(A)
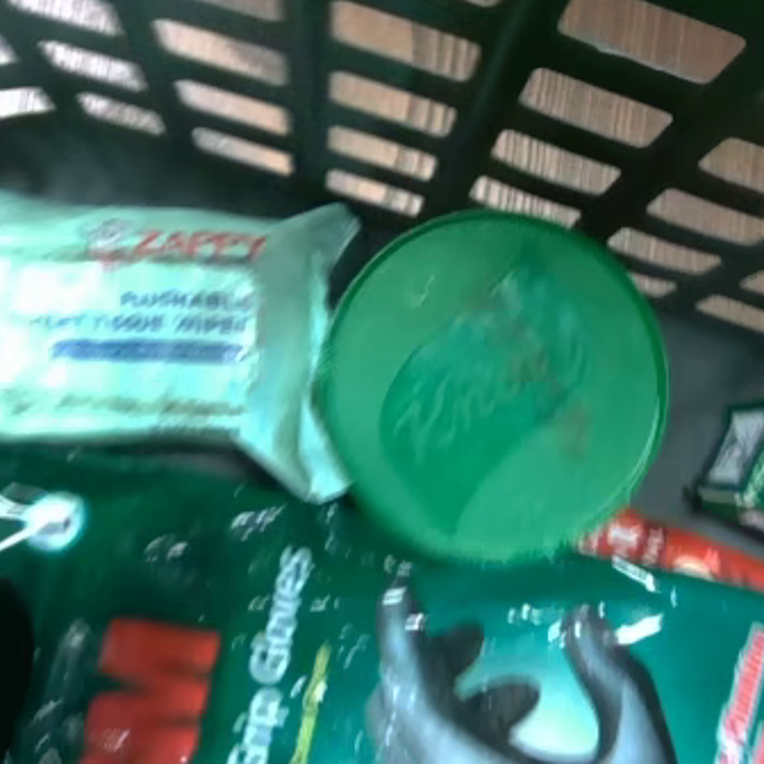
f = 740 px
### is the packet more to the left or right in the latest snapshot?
Left

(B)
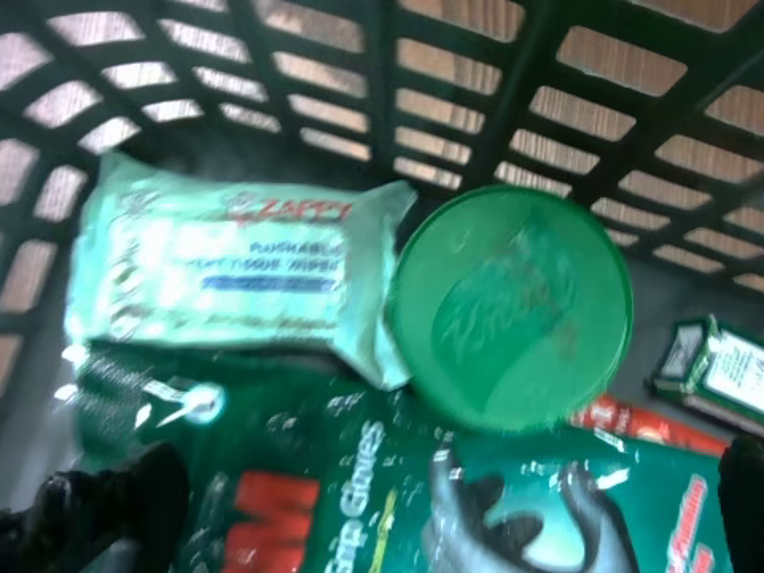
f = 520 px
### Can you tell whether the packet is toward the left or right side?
Left

